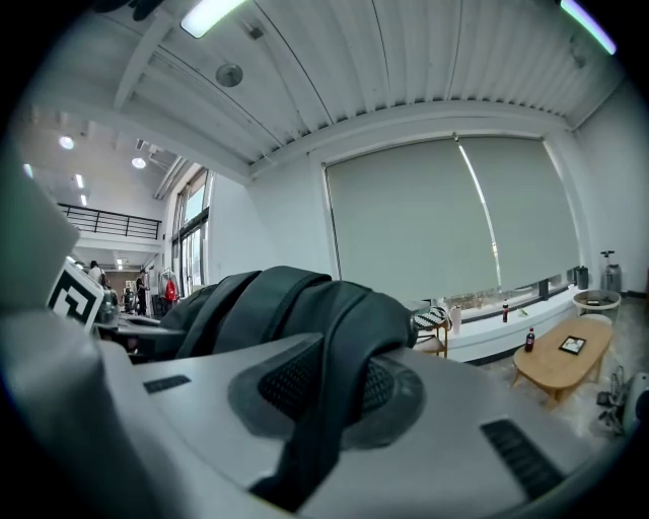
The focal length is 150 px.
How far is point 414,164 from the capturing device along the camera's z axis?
1.418 m

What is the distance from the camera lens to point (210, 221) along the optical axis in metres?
2.511

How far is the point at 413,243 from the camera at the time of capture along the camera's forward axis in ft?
4.719

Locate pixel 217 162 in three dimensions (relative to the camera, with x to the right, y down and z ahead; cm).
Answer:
(-138.6, -122.3, 147.4)

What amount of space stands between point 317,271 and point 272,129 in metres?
1.811

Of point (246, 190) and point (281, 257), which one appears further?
point (246, 190)

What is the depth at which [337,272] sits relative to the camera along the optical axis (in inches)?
66.87

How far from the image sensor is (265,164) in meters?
1.860

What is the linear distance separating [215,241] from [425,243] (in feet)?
10.416

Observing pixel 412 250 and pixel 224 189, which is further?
pixel 224 189

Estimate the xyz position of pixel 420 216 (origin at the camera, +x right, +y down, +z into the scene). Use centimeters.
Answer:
(95.2, -45.4, 141.1)

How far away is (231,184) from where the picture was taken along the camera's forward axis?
2293mm

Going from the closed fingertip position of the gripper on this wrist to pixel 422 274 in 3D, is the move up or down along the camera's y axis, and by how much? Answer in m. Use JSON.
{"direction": "down", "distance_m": 0.088}

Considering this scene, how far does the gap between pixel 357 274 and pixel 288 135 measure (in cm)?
195.0

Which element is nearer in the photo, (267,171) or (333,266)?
(333,266)

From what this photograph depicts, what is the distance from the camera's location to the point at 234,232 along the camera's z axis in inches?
85.31

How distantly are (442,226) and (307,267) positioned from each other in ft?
4.870

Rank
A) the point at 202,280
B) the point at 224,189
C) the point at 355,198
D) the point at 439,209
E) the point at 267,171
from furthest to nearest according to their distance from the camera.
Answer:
1. the point at 202,280
2. the point at 224,189
3. the point at 267,171
4. the point at 355,198
5. the point at 439,209

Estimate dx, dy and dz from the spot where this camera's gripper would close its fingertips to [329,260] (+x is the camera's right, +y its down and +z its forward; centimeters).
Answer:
(1.6, -5.5, 144.5)

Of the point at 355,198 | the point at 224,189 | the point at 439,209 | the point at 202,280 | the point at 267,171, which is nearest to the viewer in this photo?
the point at 439,209

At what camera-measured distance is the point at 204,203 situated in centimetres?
322.2

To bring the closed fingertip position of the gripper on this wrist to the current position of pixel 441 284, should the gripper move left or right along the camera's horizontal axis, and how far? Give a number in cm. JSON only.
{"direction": "right", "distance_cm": 114.4}

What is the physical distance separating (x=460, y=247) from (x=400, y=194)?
2.774 feet

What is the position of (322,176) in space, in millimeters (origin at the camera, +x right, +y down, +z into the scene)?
(-64, -1031, 1750)

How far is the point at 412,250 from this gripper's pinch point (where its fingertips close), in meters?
1.595

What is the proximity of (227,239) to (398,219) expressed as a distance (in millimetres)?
2494

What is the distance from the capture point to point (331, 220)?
1.756m
